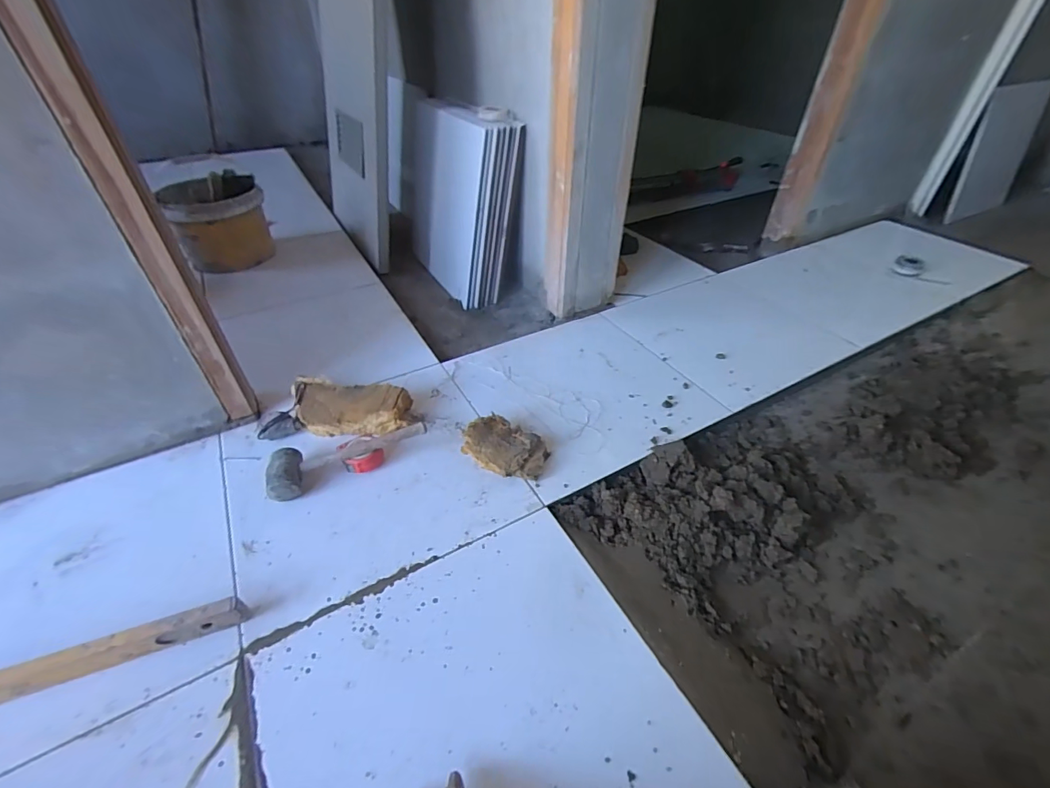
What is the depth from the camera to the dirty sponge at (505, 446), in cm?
90.0
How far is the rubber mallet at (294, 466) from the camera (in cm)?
86.8
